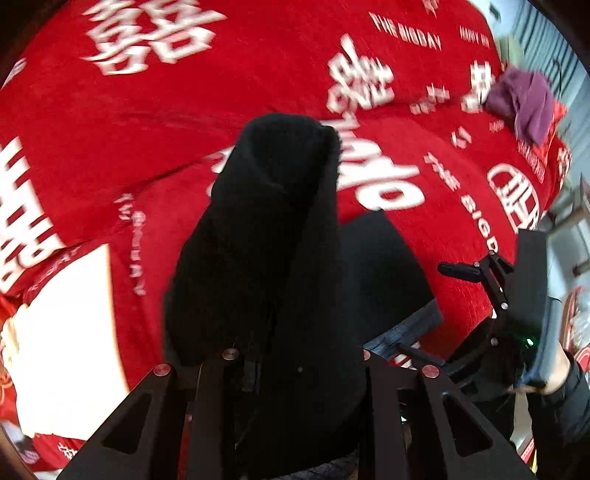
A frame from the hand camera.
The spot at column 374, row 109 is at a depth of 44.1 cm.
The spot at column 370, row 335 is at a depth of 24.2 cm.
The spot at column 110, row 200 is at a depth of 32.3 cm.
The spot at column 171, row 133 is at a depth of 30.3 cm.
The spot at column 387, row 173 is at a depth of 36.0 cm.
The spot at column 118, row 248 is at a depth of 34.4 cm.
